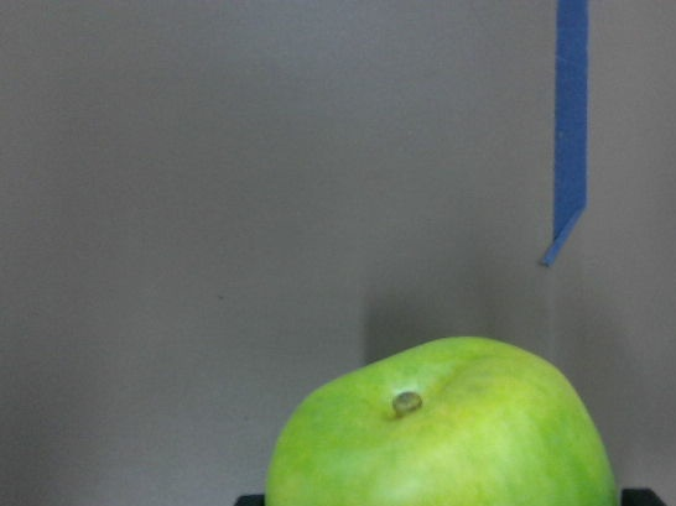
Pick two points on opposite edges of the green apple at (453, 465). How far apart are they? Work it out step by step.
True size ≈ 7.8 cm
Endpoints: (270, 465), (608, 465)
Size in the image = 608 - 270 = 338 px
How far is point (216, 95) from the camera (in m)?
0.20
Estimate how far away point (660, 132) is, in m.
0.17
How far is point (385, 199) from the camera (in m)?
0.19
